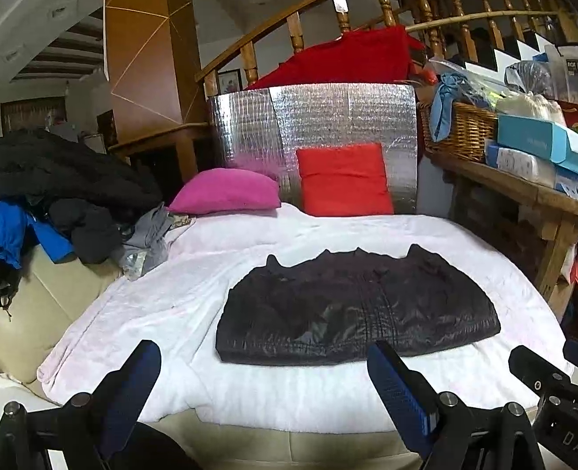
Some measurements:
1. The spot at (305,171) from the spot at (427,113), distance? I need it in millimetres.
613 mm
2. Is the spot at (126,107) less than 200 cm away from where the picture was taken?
yep
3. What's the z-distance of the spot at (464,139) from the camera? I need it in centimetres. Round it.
79 cm
